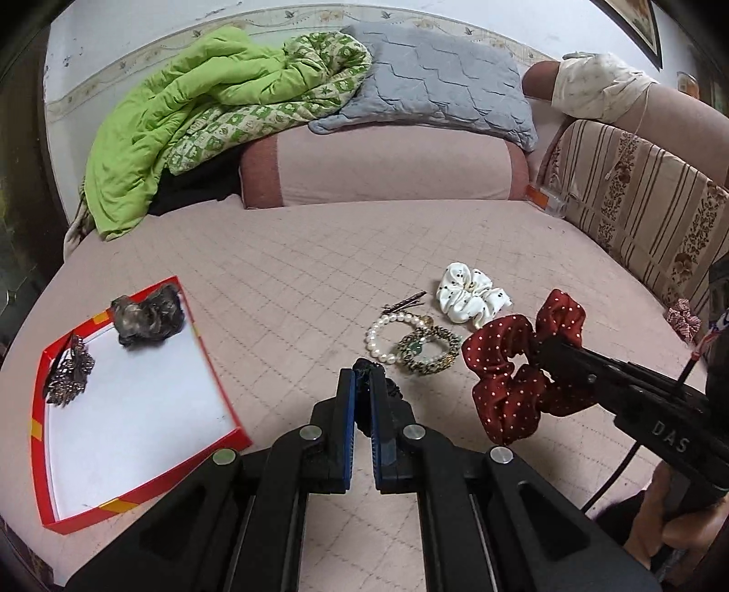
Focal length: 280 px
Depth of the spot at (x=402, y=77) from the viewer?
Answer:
About 51.6 centimeters.
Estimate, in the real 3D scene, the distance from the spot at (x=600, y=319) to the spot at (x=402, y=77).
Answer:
About 66.9 centimeters.
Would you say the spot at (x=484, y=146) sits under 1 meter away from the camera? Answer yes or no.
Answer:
Yes.
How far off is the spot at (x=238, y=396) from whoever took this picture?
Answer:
About 23.1 centimeters.
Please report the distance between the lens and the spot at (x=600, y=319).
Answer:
About 31.9 centimeters.
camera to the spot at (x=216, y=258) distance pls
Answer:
About 40.8 centimeters.
